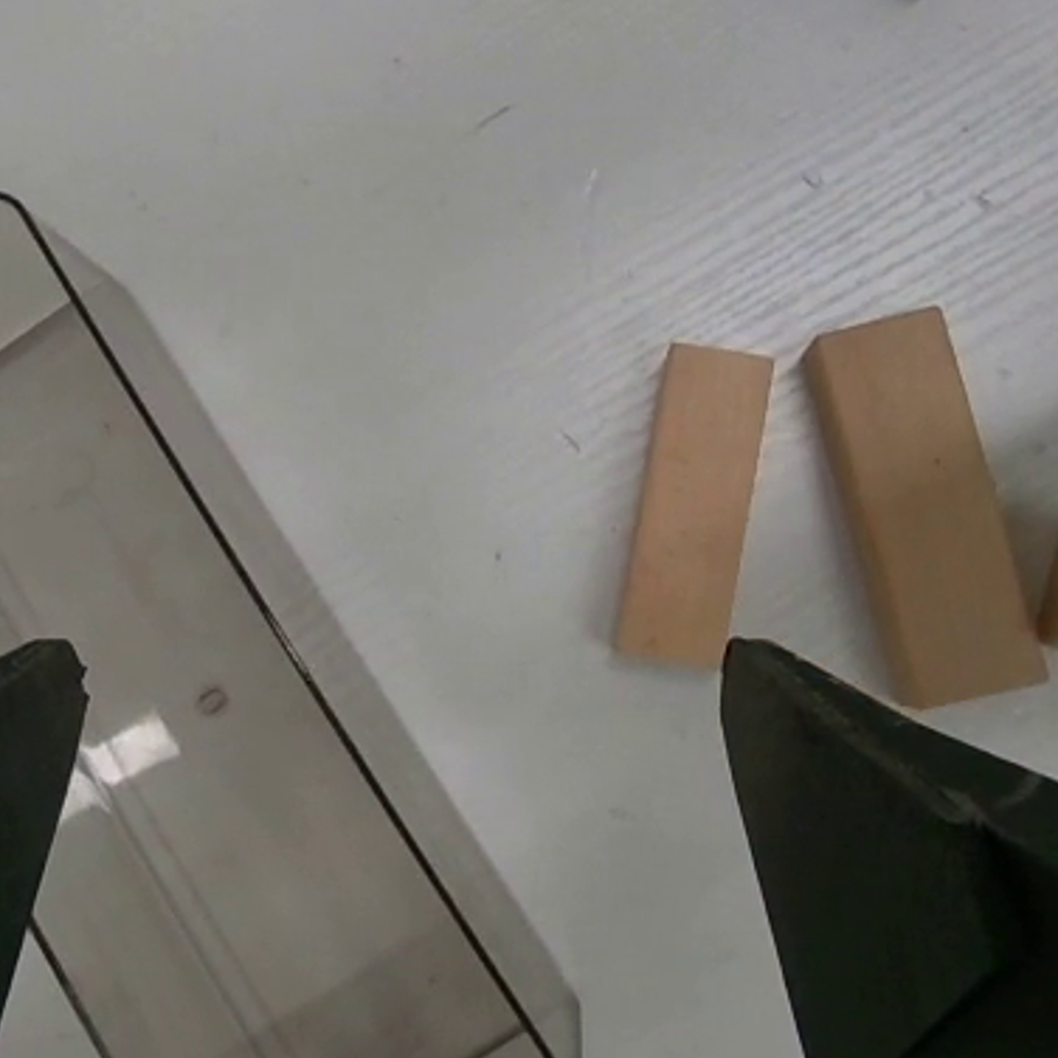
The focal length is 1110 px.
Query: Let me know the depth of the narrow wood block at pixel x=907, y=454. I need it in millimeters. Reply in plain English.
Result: The camera sees the narrow wood block at pixel x=907, y=454 at a depth of 251 mm.
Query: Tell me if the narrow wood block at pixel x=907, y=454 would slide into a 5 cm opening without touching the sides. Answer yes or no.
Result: yes
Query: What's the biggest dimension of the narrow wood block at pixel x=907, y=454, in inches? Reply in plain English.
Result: At full length, the narrow wood block at pixel x=907, y=454 measures close to 3.4 in.
